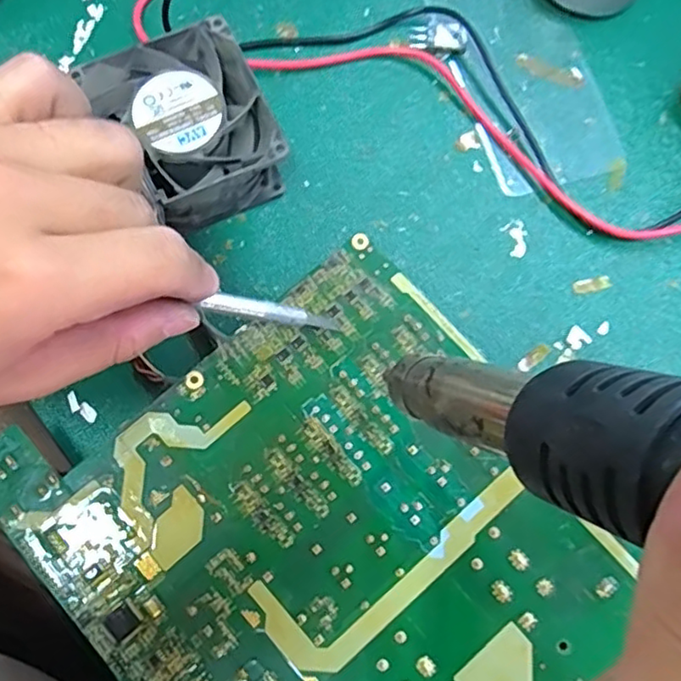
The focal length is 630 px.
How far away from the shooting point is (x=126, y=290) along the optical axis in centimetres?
16.7

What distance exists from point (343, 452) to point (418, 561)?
5.3 cm

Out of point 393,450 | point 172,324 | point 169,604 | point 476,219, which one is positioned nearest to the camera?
point 172,324

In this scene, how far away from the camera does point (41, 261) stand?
0.151 meters

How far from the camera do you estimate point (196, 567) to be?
239mm

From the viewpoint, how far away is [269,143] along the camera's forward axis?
0.288 meters

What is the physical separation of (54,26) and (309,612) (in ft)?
1.061

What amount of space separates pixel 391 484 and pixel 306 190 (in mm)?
158

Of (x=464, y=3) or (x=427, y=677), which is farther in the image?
(x=464, y=3)

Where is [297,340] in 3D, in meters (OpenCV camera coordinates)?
(-0.020, 0.001, 0.270)

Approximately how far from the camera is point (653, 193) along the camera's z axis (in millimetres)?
352

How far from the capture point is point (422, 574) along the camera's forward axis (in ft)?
0.817

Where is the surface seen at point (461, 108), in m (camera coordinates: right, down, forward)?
(0.062, -0.121, 0.353)

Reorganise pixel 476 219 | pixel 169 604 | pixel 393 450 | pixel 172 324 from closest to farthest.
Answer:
pixel 172 324 → pixel 169 604 → pixel 393 450 → pixel 476 219

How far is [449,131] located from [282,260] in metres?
0.114

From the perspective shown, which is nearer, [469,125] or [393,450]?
[393,450]

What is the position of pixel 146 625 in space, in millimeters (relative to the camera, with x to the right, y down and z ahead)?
(-76, 112, 231)

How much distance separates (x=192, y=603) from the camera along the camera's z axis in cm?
23.5

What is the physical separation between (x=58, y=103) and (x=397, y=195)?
0.187 metres

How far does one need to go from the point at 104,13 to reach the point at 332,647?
1.114ft

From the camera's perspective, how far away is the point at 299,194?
327 millimetres

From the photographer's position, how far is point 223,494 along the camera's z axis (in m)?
0.249

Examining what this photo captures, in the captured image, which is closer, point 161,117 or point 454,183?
point 161,117
